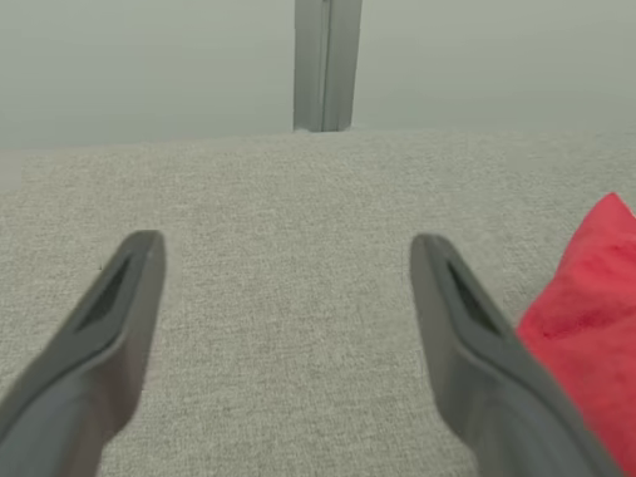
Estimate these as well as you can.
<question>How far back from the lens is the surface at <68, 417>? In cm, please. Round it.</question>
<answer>About 7 cm.</answer>
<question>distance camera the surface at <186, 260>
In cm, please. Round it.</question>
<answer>That's 31 cm.</answer>
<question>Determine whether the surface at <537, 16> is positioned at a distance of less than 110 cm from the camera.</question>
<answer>yes</answer>
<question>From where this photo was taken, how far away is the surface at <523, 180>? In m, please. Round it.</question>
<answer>Looks like 0.40 m.</answer>
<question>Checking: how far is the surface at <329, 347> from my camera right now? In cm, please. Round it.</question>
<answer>Its depth is about 26 cm.</answer>
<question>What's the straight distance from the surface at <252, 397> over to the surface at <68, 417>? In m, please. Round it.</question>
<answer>It's about 0.17 m.</answer>
